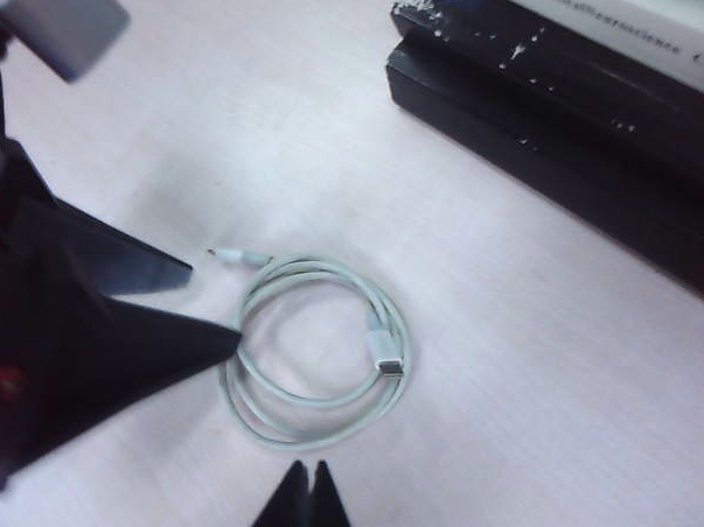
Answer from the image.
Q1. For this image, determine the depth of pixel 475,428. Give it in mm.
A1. 193mm

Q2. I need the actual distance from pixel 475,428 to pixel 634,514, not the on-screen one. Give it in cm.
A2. 5.5cm

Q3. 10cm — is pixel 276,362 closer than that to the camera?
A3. nope

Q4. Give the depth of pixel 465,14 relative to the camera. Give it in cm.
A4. 19.2cm

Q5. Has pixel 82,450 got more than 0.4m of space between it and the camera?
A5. nope

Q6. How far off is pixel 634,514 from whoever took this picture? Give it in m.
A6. 0.168m

